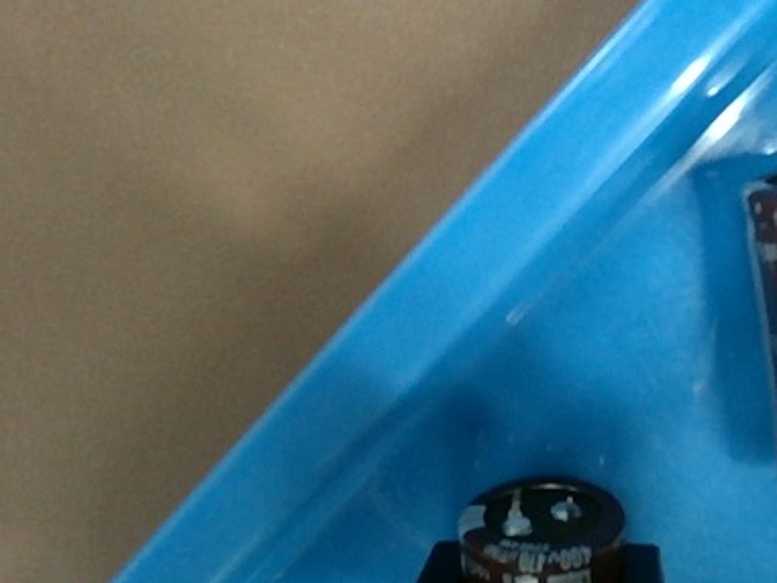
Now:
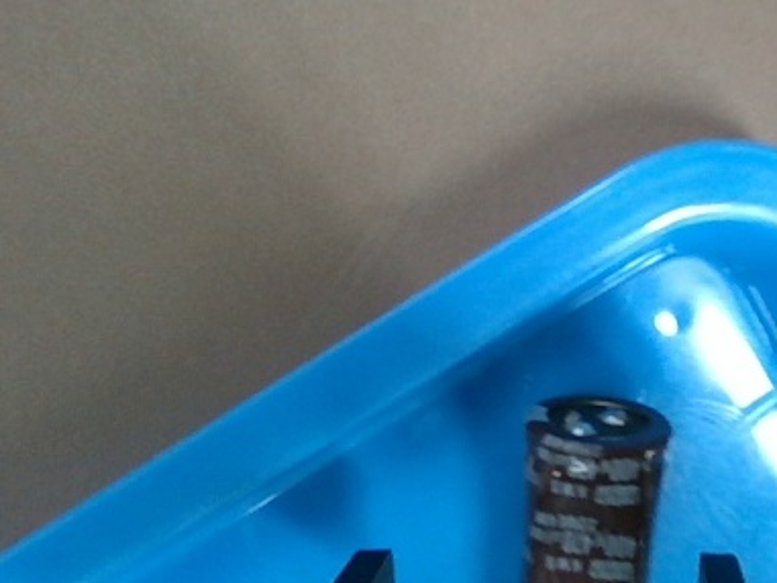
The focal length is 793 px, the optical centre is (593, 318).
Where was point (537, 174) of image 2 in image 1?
out of view
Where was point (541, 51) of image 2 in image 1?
out of view
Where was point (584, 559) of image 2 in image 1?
out of view
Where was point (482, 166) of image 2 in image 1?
out of view
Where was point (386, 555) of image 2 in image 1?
on the gripper
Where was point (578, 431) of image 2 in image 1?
out of view
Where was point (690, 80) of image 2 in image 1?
out of view
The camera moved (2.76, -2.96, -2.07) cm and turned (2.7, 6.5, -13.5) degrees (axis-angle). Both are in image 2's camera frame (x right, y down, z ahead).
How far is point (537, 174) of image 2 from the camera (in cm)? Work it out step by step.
Same point in image 1: out of view, so can't triangulate
Depth ≈ 16.3 cm
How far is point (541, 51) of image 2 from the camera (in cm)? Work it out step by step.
Same point in image 1: out of view, so can't triangulate
Depth ≈ 15.7 cm
